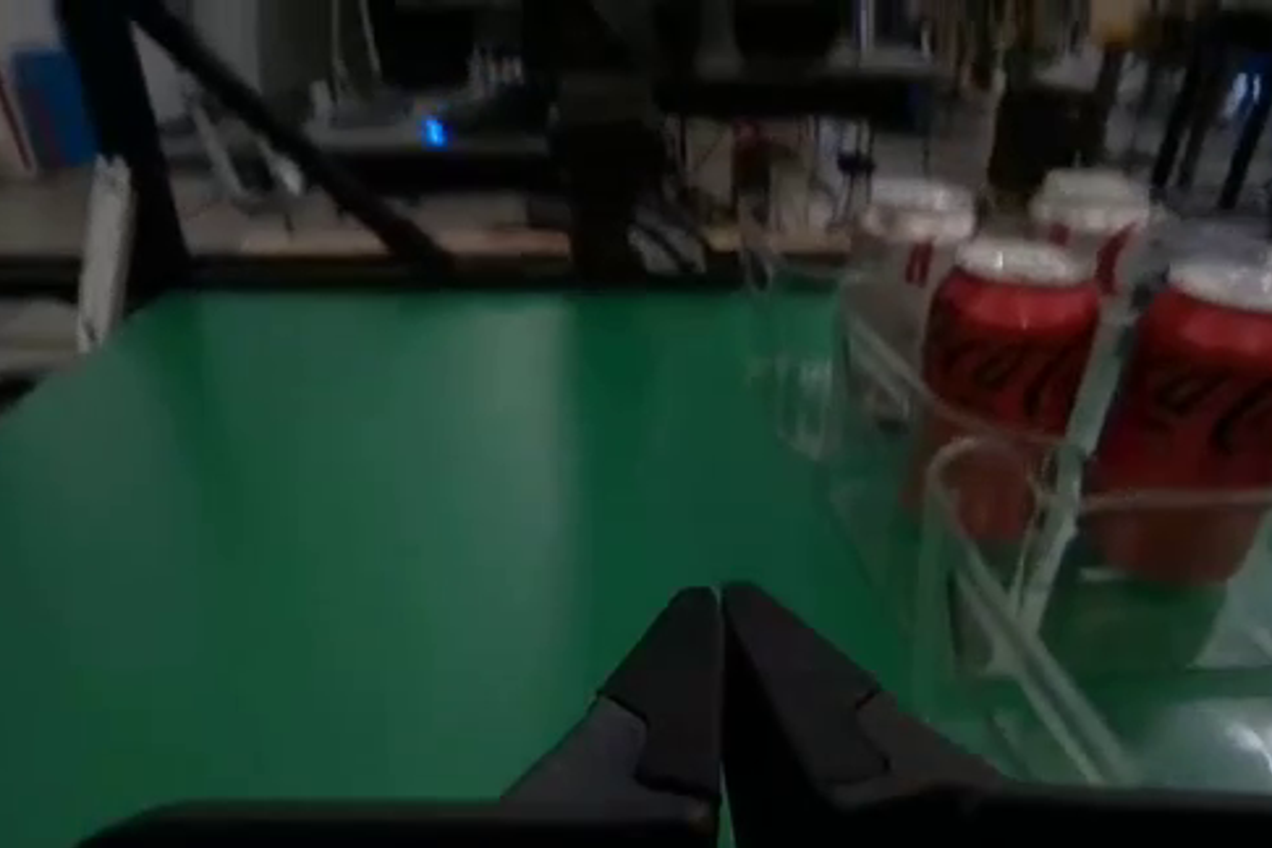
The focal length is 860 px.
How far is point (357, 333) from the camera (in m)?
0.61
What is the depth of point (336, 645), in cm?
32.7
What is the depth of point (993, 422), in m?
0.34
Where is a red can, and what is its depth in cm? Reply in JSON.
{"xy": [1014, 304], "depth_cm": 32.6}
